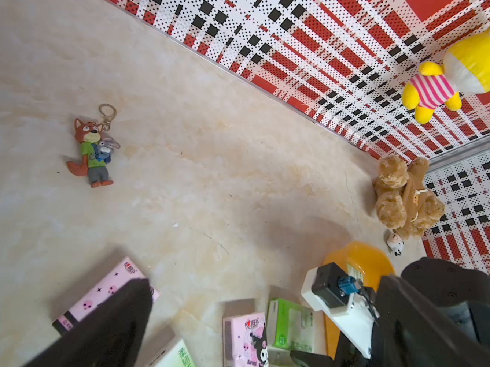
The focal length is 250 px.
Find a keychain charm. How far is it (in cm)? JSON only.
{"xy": [96, 145], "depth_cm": 29.3}
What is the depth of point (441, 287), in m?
0.222
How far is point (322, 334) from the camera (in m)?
0.405
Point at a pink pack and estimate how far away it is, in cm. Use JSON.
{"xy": [246, 358], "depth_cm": 29.4}
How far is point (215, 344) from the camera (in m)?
0.304
